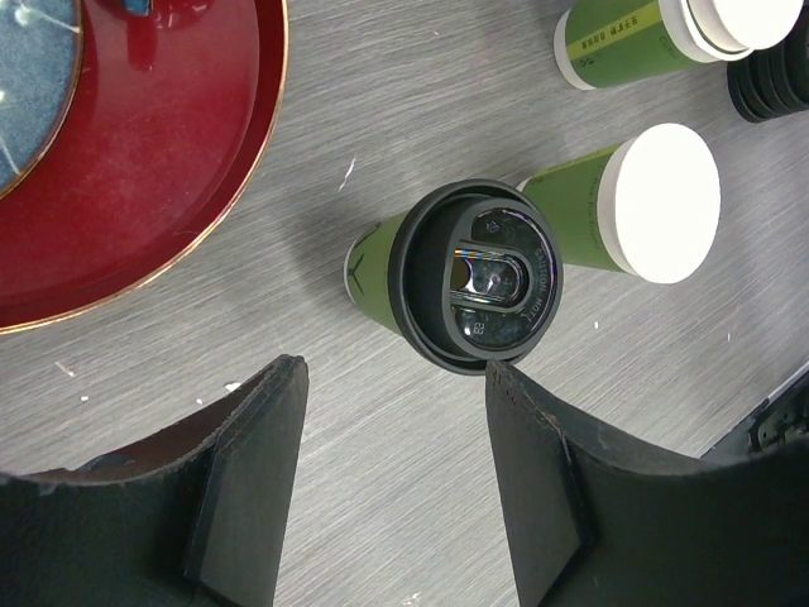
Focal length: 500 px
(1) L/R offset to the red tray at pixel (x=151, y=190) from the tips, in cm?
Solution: Left by 12.8 cm
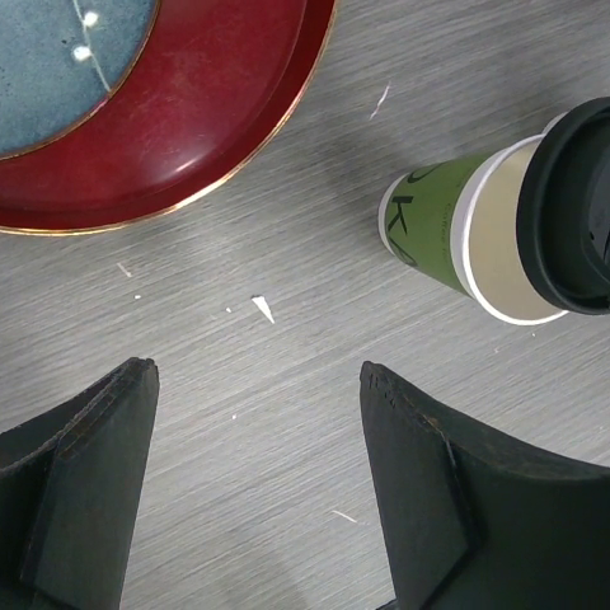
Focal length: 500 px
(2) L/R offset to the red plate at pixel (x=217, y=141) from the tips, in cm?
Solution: Left by 2.3 cm
